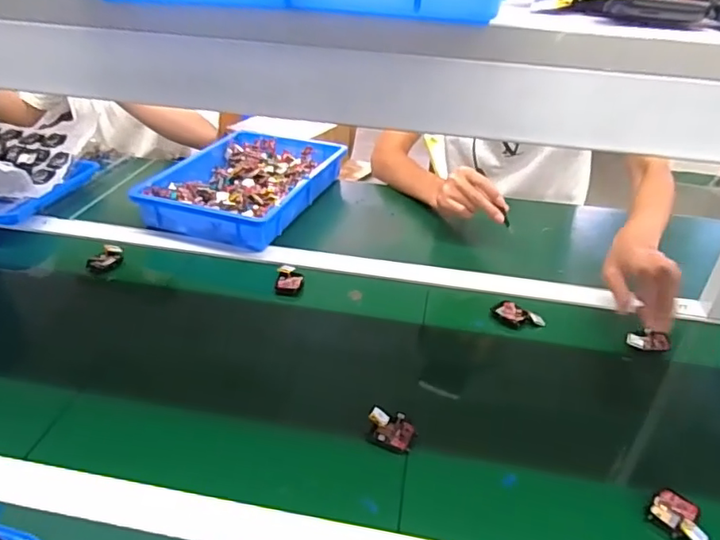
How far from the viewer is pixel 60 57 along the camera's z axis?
30.4 cm

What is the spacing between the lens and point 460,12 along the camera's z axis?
25.1 cm

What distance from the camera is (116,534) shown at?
0.477 meters

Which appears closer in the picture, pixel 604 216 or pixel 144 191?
pixel 144 191

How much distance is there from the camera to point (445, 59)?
271 millimetres

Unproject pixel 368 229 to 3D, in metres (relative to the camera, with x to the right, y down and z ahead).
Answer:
(0.015, -0.069, 0.953)

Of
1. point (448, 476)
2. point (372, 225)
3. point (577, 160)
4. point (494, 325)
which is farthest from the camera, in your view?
point (577, 160)

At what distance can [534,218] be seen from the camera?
114.6 centimetres

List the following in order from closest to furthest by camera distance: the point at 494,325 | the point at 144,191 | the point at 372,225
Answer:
the point at 494,325 < the point at 144,191 < the point at 372,225

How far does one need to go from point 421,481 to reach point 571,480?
0.469 ft

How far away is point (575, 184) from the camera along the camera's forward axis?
3.655ft

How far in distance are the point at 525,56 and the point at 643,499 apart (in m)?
0.442

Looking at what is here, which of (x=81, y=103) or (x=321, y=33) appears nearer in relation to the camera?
(x=321, y=33)

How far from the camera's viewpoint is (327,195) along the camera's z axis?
41.27 inches

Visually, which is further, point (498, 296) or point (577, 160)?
point (577, 160)

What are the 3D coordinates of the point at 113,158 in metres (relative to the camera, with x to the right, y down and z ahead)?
(-0.488, -0.221, 1.102)

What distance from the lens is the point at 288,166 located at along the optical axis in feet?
3.506

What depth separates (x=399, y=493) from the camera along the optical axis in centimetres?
52.3

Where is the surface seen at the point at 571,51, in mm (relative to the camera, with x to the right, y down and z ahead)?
(99, -103, 262)

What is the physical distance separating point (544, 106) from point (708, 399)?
72.6 cm

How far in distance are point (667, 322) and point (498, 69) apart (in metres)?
0.498

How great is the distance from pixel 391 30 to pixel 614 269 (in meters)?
0.555

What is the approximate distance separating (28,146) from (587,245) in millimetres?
1061
